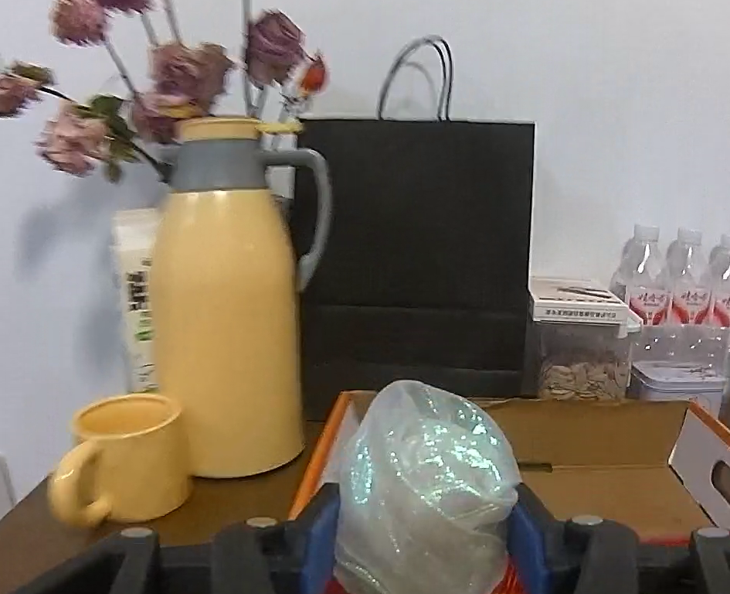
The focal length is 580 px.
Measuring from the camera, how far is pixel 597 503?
0.434 m

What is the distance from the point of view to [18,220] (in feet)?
2.450

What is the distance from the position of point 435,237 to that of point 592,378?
22.5 cm

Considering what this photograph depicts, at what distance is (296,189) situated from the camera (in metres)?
0.601

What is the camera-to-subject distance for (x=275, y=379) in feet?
1.638

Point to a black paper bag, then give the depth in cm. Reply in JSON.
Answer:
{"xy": [415, 256], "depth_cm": 59.7}

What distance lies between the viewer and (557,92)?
0.651 m

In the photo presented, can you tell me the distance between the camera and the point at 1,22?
69.3cm

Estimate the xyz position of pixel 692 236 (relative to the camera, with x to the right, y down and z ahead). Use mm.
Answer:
(404, -84, 635)

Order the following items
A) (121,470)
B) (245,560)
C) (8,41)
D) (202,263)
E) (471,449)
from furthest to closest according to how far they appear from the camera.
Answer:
1. (8,41)
2. (202,263)
3. (121,470)
4. (471,449)
5. (245,560)

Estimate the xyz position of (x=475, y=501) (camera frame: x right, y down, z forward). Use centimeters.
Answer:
(2.5, 4.7, 12.7)

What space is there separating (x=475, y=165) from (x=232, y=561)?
0.533 meters

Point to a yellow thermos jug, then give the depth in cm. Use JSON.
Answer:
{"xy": [229, 333], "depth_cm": 47.1}

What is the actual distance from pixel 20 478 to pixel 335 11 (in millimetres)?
868

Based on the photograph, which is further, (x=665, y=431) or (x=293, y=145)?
(x=293, y=145)

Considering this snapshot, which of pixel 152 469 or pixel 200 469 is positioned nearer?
pixel 152 469

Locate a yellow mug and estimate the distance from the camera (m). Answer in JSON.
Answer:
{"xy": [129, 457], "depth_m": 0.401}

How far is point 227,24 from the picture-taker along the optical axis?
2.206 feet

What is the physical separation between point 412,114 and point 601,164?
9.44 inches

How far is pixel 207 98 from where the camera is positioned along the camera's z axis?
1.663ft
